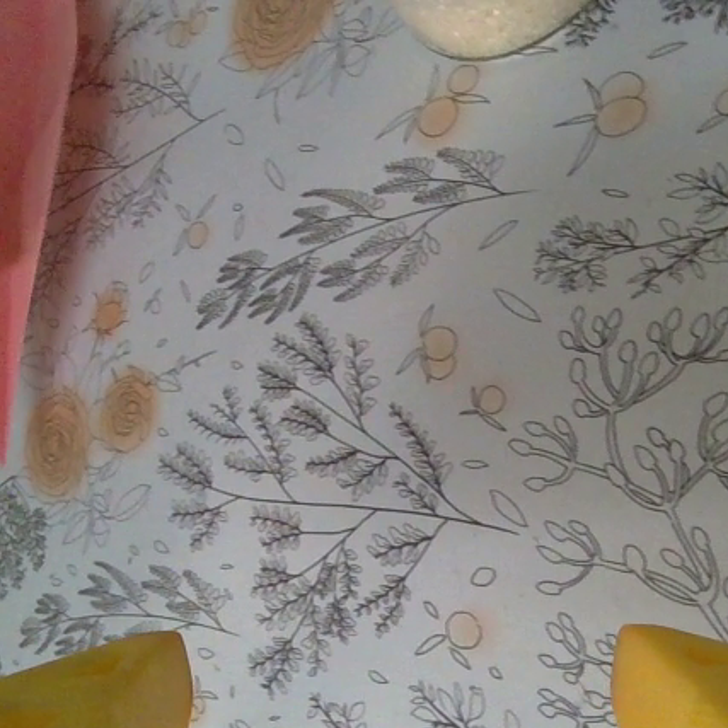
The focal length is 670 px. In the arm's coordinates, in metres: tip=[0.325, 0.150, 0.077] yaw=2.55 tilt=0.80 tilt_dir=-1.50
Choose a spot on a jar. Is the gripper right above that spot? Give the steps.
Jar: at (466, 29)
Spot straight below the gripper: (554, 606)
Offset right in the image ≈ -0.008 m
Offset up in the image ≈ 0.136 m
Image right, in the arm's axes = (cos(yaw), sin(yaw)) = (cos(2.55), sin(2.55)) = (-0.830, 0.558)
Image up, in the arm's axes = (-sin(yaw), cos(yaw)) = (-0.558, -0.830)
Move = offset right * image right + offset up * image up = -0.008 * (-0.830, 0.558) + 0.136 * (-0.558, -0.830) = (-0.069, -0.117) m
Goal = tip + move = (0.325, 0.150) + (-0.069, -0.117) = (0.256, 0.033) m
Distance to move = sqrt((-0.069)^2 + (-0.117)^2) = 0.136 m
Lined up (within 0.02 m)? 0.136 >= 0.02, so no
